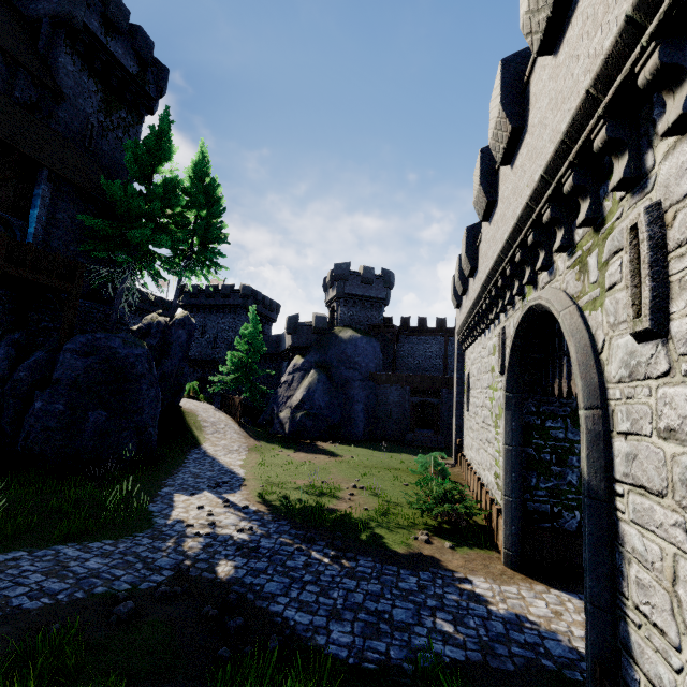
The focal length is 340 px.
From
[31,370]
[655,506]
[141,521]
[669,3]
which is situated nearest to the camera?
[669,3]

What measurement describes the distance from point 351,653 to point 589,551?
163 inches

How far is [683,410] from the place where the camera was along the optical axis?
3357mm

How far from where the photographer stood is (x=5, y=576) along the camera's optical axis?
21.0 feet

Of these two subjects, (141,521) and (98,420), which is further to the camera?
(98,420)

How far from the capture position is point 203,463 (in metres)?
18.1

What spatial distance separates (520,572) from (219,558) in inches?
301

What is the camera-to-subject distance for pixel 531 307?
7598 mm

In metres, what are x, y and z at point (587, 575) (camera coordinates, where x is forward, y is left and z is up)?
(4.64, -3.30, -3.14)

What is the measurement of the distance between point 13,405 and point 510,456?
1879 cm

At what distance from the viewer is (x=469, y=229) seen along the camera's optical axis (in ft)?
47.7

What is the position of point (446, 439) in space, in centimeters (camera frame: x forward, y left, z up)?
(2912, -869, -815)

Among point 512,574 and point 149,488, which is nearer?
point 512,574

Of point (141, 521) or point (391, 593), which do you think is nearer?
point (391, 593)

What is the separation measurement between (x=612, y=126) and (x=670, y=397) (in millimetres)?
3371

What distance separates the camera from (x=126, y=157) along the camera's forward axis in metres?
17.8

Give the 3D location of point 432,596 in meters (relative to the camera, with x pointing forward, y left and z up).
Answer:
(7.55, -1.95, -5.56)

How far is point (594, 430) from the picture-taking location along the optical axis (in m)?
4.75

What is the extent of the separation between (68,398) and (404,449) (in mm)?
20330

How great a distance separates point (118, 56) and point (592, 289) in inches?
1257

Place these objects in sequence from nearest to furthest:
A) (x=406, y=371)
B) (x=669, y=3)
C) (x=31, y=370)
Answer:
(x=669, y=3), (x=31, y=370), (x=406, y=371)

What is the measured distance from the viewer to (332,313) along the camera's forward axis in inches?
1570

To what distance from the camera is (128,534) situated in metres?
9.46
